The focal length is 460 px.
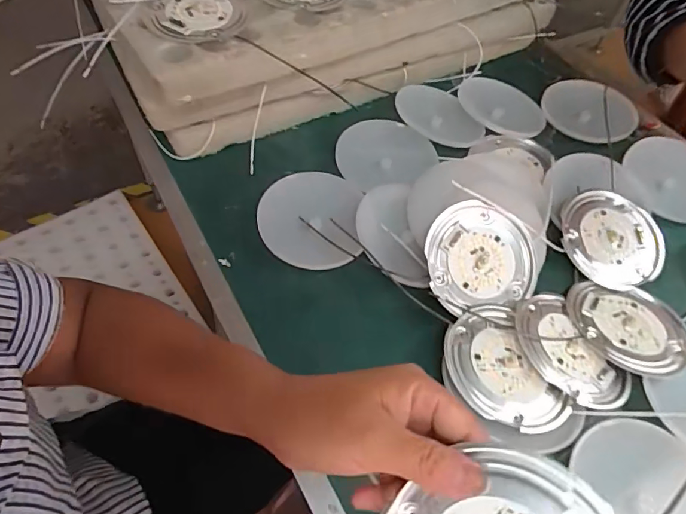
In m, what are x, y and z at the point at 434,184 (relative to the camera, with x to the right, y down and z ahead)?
(0.089, -0.071, 0.455)

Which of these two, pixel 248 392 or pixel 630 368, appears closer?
pixel 248 392

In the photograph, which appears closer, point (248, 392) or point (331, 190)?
point (248, 392)

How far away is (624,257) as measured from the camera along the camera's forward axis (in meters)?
0.465

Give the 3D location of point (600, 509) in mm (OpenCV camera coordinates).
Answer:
(106, 104, 192)

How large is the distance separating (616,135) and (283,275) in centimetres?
43.7

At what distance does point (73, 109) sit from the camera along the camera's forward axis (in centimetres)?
157.3

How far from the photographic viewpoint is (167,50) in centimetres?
42.7

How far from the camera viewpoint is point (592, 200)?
1.589ft

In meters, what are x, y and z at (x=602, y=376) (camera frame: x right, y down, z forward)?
(0.215, 0.099, 0.388)

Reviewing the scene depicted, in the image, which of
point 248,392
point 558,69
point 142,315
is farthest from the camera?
point 558,69

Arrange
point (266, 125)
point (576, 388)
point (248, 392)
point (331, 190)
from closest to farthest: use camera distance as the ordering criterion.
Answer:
point (248, 392) < point (576, 388) < point (331, 190) < point (266, 125)

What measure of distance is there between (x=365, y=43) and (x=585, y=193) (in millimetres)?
283

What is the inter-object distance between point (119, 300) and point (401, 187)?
0.912 ft

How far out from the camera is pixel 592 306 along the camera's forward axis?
1.425 feet

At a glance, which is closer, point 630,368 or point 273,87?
point 630,368

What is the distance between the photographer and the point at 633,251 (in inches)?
18.48

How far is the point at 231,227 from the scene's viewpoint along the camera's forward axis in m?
0.463

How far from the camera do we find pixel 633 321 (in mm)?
426

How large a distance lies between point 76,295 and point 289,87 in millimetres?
306

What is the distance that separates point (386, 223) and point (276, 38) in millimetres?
210

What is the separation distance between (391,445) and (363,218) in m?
0.269

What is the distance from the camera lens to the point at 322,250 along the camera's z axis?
43.6 centimetres
